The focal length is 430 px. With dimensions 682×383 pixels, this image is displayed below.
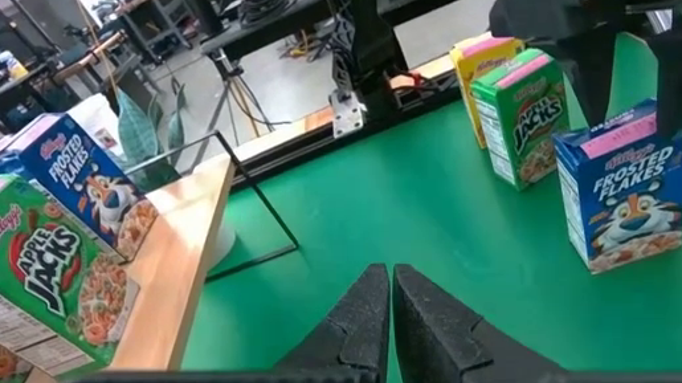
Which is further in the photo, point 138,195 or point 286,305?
point 286,305

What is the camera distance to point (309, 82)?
3.27 meters

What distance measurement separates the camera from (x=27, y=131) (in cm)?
34.8

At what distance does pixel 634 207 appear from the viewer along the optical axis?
0.990 feet

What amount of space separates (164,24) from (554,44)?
4972 millimetres

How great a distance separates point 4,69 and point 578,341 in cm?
438.0

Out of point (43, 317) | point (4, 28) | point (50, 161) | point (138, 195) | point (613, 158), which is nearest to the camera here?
point (43, 317)

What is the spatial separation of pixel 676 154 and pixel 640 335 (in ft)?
0.42

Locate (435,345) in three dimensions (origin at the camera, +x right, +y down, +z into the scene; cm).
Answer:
(1.5, 2.4, 6.7)

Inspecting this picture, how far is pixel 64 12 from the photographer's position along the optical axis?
13.398 ft

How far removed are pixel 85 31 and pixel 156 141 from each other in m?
4.48

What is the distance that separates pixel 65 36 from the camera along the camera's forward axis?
13.419ft

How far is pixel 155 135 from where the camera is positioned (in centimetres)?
55.3

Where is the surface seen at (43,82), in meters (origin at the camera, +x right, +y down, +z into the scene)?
(-2.373, -0.863, 3.474)

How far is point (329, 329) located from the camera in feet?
0.23

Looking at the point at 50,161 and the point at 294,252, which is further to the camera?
the point at 294,252

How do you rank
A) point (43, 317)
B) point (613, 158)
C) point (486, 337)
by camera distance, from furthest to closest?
point (613, 158)
point (43, 317)
point (486, 337)

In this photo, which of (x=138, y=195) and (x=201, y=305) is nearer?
(x=138, y=195)

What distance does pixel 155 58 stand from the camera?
4.43 metres

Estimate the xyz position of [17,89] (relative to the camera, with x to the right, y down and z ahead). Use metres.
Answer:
(-2.513, -0.791, 3.392)

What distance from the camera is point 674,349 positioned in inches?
10.74

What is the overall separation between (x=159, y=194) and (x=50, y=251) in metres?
0.20

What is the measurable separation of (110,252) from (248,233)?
0.25m
